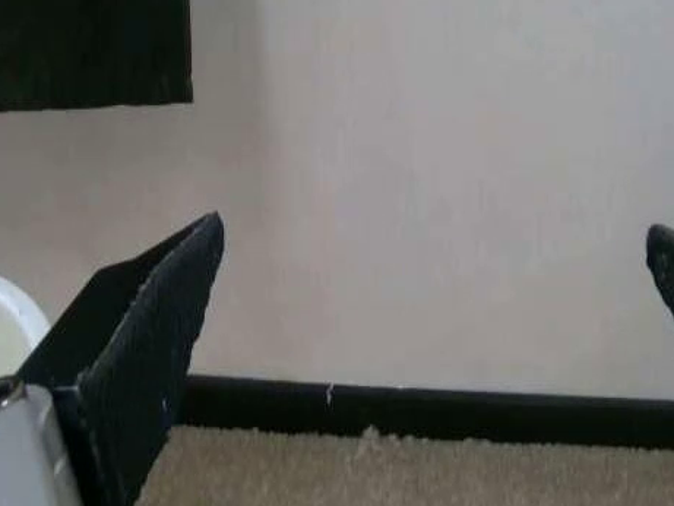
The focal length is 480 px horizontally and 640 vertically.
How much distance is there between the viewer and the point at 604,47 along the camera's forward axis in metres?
0.366

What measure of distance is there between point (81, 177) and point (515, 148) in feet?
1.308

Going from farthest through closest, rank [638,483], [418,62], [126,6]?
[638,483] > [418,62] > [126,6]

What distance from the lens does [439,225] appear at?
1.457 feet

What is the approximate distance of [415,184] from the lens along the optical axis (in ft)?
1.411

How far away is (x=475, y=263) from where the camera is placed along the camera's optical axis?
45.6 cm

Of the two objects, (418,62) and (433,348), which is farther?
(433,348)

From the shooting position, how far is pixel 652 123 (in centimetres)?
38.6

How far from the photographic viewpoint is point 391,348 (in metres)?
0.505

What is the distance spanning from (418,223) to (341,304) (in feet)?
0.342

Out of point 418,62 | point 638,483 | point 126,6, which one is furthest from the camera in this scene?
point 638,483

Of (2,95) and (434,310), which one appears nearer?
(2,95)

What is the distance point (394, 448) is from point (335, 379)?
8.7cm

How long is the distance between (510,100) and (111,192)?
0.370 meters

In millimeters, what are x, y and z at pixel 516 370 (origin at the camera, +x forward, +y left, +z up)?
(504, -196, -96)

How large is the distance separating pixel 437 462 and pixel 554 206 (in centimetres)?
24.1

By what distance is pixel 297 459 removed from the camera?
521 mm

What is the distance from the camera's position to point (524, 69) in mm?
380

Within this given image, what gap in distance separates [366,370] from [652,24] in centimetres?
36.3

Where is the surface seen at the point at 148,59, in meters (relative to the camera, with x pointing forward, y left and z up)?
(0.298, 0.116, 0.090)

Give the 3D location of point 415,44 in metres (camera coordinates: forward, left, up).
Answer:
(0.381, -0.065, 0.129)

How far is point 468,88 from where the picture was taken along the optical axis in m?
0.391

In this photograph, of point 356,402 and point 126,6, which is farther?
point 356,402
